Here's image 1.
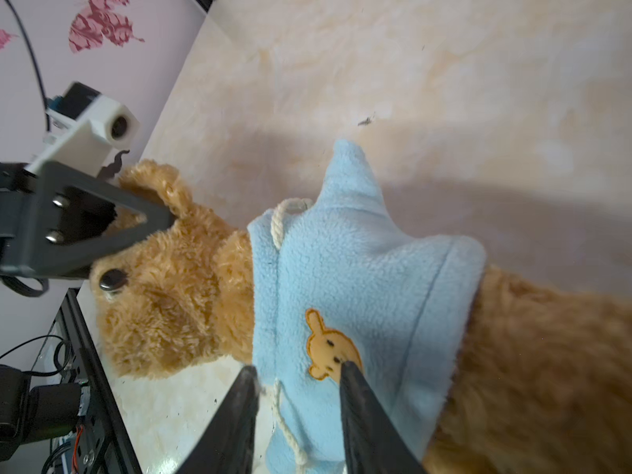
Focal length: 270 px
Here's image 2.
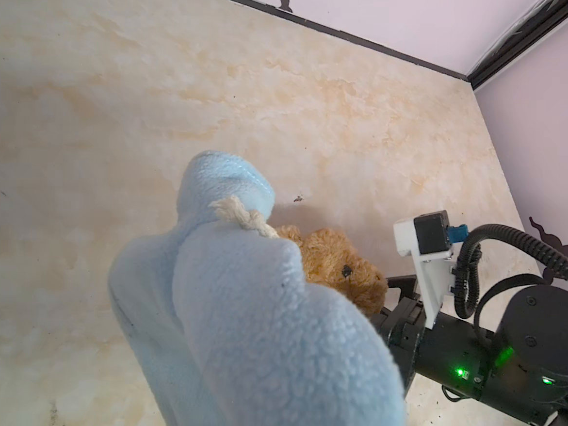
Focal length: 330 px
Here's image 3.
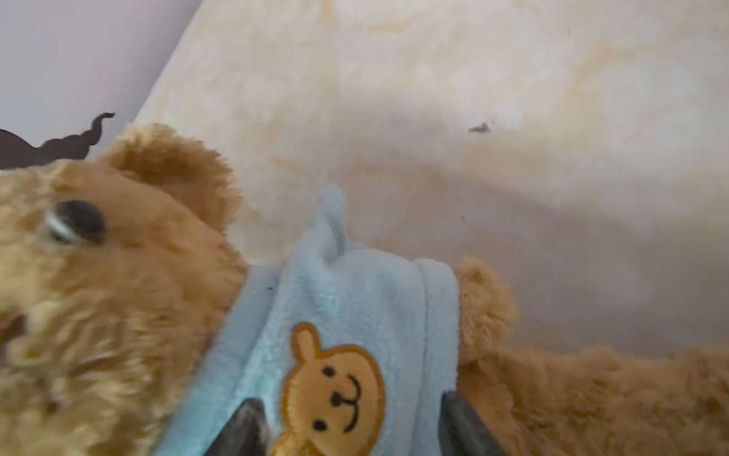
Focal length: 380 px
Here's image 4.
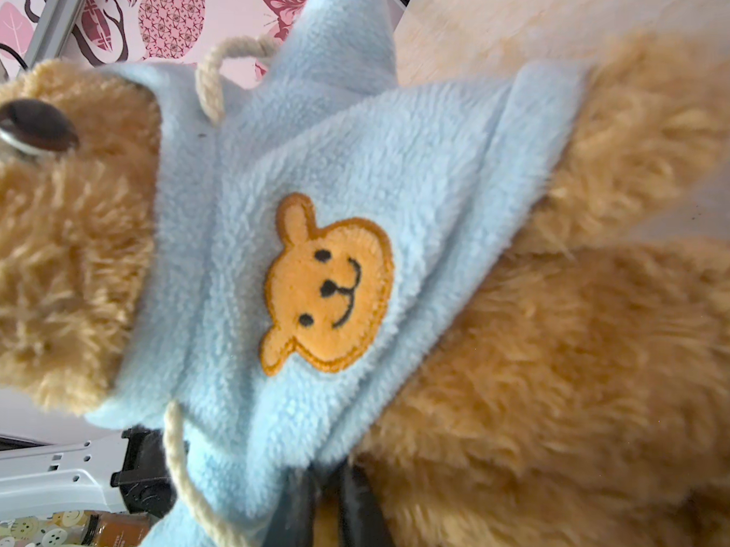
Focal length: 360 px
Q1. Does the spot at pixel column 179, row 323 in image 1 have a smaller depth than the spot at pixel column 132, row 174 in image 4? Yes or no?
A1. no

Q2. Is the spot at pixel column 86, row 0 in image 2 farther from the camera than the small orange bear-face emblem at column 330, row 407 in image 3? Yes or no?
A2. yes

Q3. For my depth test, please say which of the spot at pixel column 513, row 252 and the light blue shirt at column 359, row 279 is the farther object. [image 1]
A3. spot at pixel column 513, row 252

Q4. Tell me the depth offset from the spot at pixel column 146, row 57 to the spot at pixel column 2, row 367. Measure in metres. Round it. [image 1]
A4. -0.26

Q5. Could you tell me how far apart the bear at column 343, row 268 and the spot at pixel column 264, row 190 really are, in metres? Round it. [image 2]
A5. 0.21

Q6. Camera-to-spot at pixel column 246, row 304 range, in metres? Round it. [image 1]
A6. 0.15

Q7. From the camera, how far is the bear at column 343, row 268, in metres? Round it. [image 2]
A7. 0.32

